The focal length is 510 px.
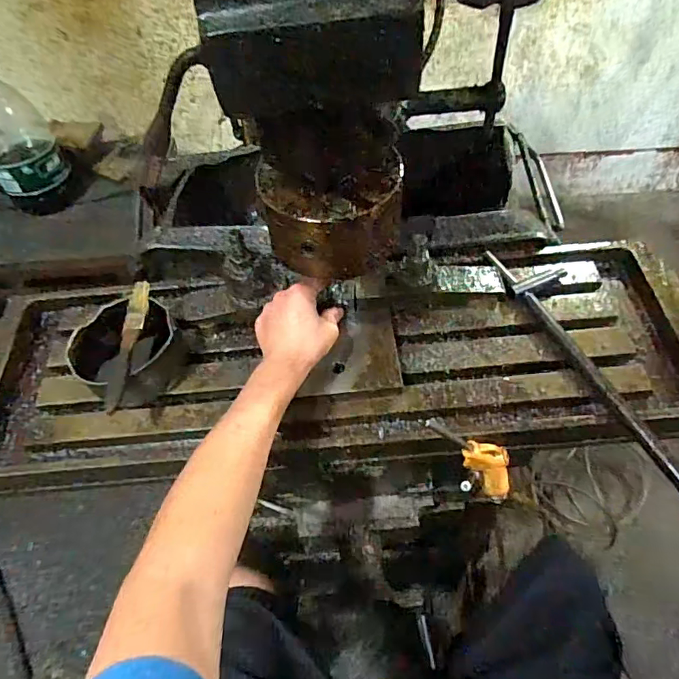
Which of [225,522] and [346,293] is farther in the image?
[346,293]

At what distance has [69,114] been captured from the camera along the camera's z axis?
163.2 centimetres

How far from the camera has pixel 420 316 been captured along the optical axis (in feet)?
1.94

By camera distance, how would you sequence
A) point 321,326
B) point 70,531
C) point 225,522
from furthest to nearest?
point 70,531, point 321,326, point 225,522

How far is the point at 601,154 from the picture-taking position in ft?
5.86

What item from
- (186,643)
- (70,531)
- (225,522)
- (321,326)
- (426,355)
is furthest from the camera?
(70,531)

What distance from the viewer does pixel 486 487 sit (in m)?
0.58

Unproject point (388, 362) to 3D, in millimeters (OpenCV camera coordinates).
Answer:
(52, 24, 537)

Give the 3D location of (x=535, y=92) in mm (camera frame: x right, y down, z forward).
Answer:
(596, -750, 1550)

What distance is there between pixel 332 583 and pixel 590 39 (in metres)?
1.59

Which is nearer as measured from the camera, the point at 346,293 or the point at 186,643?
the point at 186,643

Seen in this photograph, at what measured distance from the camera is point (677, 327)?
566 mm

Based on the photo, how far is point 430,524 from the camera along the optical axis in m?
0.85

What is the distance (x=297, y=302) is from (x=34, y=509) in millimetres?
1265

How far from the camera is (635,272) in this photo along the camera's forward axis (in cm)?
61.7

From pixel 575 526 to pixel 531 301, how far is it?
905 millimetres

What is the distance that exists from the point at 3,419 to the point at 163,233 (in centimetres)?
28.4

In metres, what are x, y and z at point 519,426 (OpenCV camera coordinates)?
(0.180, 0.087, 0.511)

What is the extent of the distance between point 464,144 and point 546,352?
36.0 cm

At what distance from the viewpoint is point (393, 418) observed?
1.738 feet

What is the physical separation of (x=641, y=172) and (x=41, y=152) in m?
1.93

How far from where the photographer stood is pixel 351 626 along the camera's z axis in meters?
0.63

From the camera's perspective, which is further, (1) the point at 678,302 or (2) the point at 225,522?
(1) the point at 678,302
